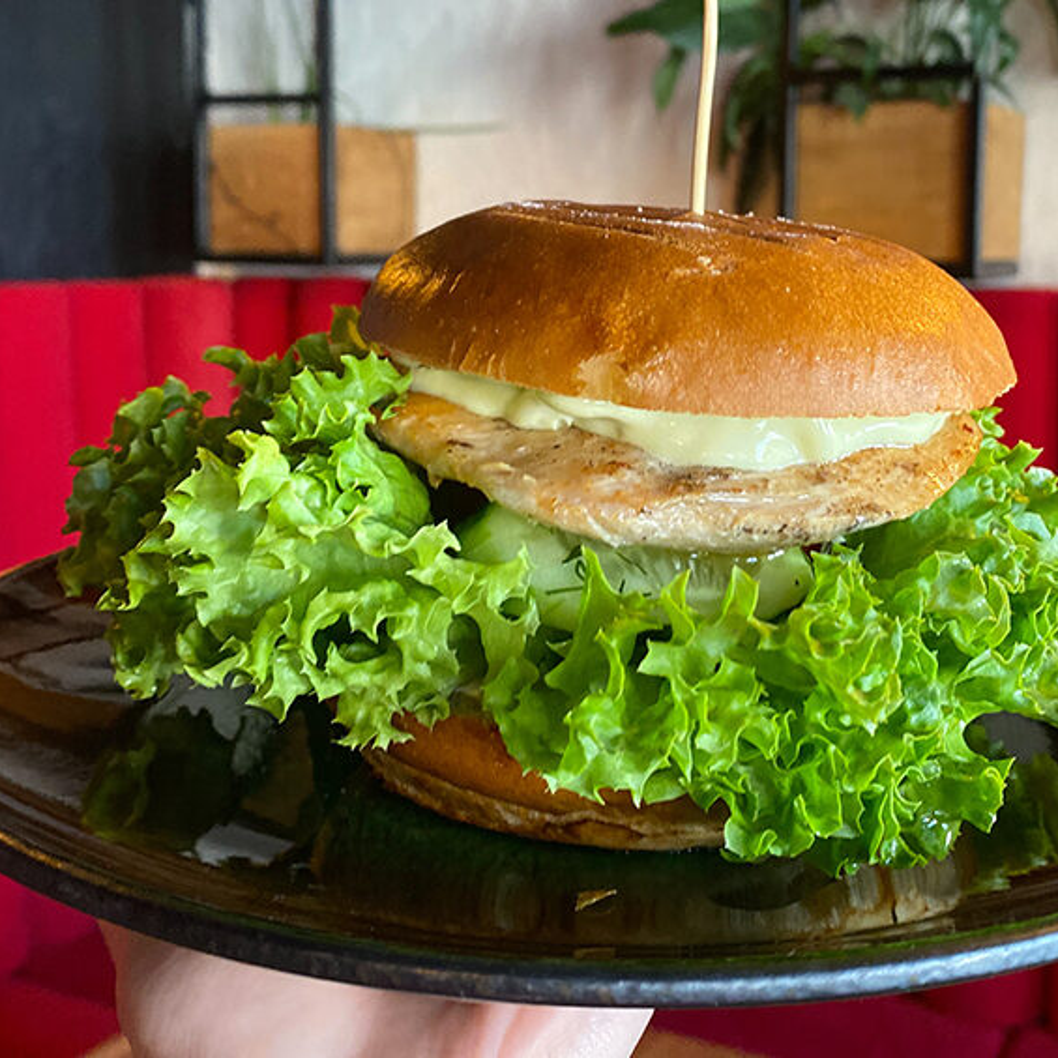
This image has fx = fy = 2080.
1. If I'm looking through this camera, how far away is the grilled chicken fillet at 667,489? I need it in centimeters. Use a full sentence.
The depth of the grilled chicken fillet at 667,489 is 36 cm.
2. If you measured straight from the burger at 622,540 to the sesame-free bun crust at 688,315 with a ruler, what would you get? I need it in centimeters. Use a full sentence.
The distance of the burger at 622,540 from the sesame-free bun crust at 688,315 is about 4 cm.
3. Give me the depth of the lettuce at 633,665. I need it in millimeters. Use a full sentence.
Relative to the camera, the lettuce at 633,665 sits at a depth of 349 mm.
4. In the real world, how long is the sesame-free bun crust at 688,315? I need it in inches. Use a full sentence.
The span of the sesame-free bun crust at 688,315 along its longest direction is 4 in.
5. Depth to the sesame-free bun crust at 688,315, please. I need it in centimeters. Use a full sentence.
Relative to the camera, the sesame-free bun crust at 688,315 sits at a depth of 36 cm.
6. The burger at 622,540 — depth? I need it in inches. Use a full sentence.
From where the picture was taken, the burger at 622,540 is about 14 in away.
